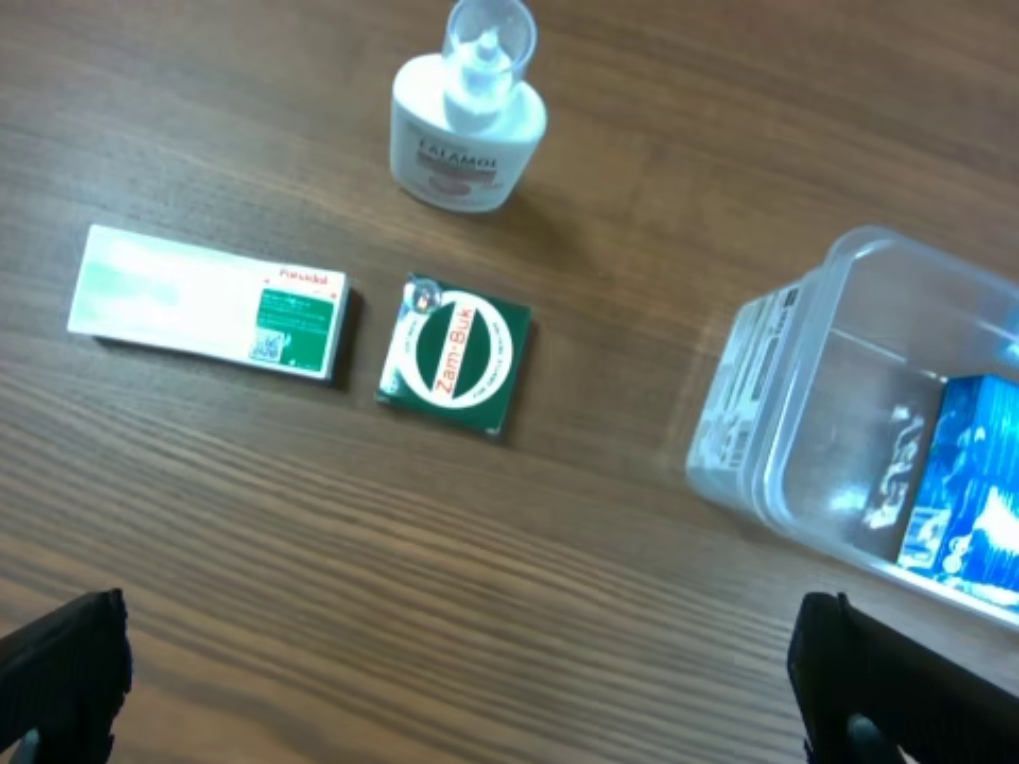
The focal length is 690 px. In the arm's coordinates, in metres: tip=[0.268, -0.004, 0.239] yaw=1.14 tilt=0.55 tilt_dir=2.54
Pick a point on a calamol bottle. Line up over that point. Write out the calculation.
Calamol bottle: pixel (470, 115)
Where the gripper would land: (407, 495)
Offset right in the image ≈ 0.018 m
Offset up in the image ≈ 0.147 m
Image right, in the arm's axes = (cos(yaw), sin(yaw)) = (cos(1.14), sin(1.14)) = (0.418, 0.909)
Image up, in the arm's axes = (-sin(yaw), cos(yaw)) = (-0.909, 0.418)
Move = offset right × image right + offset up × image up = 0.018 × (0.418, 0.909) + 0.147 × (-0.909, 0.418) = (-0.126, 0.078) m
Goal = tip + move = (0.268, -0.004) + (-0.126, 0.078) = (0.142, 0.074) m
Length of the move = √((-0.126)² + 0.078²) = 0.148 m
Already lined up (within 0.02 m)? 0.148 ≥ 0.02, so no
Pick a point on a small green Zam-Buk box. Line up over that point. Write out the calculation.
Small green Zam-Buk box: pixel (459, 336)
Where the gripper would land: (407, 495)
Offset right in the image ≈ 0.023 m
Offset up in the image ≈ 0.078 m
Image right, in the arm's axes = (cos(yaw), sin(yaw)) = (cos(1.14), sin(1.14)) = (0.418, 0.909)
Image up, in the arm's axes = (-sin(yaw), cos(yaw)) = (-0.909, 0.418)
Move = offset right × image right + offset up × image up = 0.023 × (0.418, 0.909) + 0.078 × (-0.909, 0.418) = (-0.061, 0.054) m
Goal = tip + move = (0.268, -0.004) + (-0.061, 0.054) = (0.207, 0.050) m
Length of the move = √((-0.061)² + 0.054²) = 0.081 m
Already lined up (within 0.02 m)? 0.081 ≥ 0.02, so no
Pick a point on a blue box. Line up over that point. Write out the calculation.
Blue box: pixel (1011, 491)
Where the gripper would land: (407, 495)
Offset right in the image ≈ 0.299 m
Offset up in the image ≈ 0.004 m
Image right, in the arm's axes = (cos(yaw), sin(yaw)) = (cos(1.14), sin(1.14)) = (0.418, 0.909)
Image up, in the arm's axes = (-sin(yaw), cos(yaw)) = (-0.909, 0.418)
Move = offset right × image right + offset up × image up = 0.299 × (0.418, 0.909) + 0.004 × (-0.909, 0.418) = (0.121, 0.273) m
Goal = tip + move = (0.268, -0.004) + (0.121, 0.273) = (0.389, 0.269) m
Length of the move = √(0.121² + 0.273²) = 0.299 m
Already lined up (within 0.02 m)? 0.299 ≥ 0.02, so no
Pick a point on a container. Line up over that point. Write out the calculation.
Container: pixel (899, 319)
Where the gripper would land: (407, 495)
Offset right in the image ≈ 0.241 m
Offset up in the image ≈ 0.089 m
Image right, in the arm's axes = (cos(yaw), sin(yaw)) = (cos(1.14), sin(1.14)) = (0.418, 0.909)
Image up, in the arm's axes = (-sin(yaw), cos(yaw)) = (-0.909, 0.418)
Move = offset right × image right + offset up × image up = 0.241 × (0.418, 0.909) + 0.089 × (-0.909, 0.418) = (0.020, 0.256) m
Goal = tip + move = (0.268, -0.004) + (0.020, 0.256) = (0.288, 0.252) m
Length of the move = √(0.020² + 0.256²) = 0.257 m
Already lined up (within 0.02 m)? 0.257 ≥ 0.02, so no
